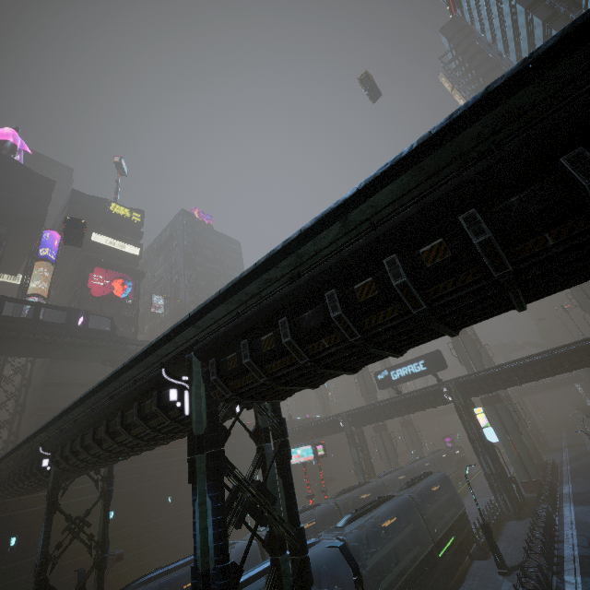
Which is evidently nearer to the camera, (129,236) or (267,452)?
(267,452)

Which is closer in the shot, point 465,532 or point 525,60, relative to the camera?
point 525,60

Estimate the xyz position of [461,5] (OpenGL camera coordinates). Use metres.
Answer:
(24.20, 42.17, -42.91)

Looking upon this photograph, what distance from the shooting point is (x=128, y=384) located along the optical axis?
37.0 feet

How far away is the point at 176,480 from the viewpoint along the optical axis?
103 feet

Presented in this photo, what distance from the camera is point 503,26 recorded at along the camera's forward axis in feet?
117

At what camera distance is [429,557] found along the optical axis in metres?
17.1

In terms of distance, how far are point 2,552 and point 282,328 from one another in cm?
3095

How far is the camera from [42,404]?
3453 cm

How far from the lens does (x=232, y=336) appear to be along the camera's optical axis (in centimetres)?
757

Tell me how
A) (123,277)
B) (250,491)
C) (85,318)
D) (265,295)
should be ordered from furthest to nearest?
(123,277) → (85,318) → (250,491) → (265,295)

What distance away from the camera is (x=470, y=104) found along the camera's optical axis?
12.9ft

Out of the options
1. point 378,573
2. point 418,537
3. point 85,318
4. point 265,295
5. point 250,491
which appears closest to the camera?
point 265,295

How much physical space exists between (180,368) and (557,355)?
30.9m

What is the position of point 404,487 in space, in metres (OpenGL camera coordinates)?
(7.76, -13.66, -20.97)

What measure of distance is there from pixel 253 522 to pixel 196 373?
36.5 m

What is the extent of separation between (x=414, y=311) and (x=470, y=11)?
2297 inches

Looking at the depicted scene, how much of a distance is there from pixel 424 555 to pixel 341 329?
62.5 feet

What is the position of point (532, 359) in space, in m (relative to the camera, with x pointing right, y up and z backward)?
(21.41, -5.86, -26.61)

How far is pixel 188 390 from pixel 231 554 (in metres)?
34.3

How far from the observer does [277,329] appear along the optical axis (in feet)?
22.3

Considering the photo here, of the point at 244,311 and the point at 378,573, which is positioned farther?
the point at 378,573

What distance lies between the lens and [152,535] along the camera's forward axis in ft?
91.5
